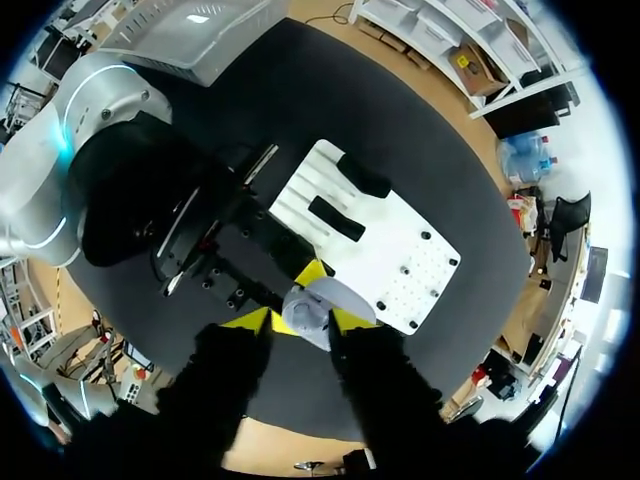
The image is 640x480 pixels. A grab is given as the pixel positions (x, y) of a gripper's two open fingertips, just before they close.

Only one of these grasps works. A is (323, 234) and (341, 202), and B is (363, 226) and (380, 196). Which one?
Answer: A

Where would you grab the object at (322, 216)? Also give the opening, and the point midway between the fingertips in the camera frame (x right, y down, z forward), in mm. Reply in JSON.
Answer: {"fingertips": [[322, 233], [342, 203]], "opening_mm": 42, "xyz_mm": [30, -18, 252]}

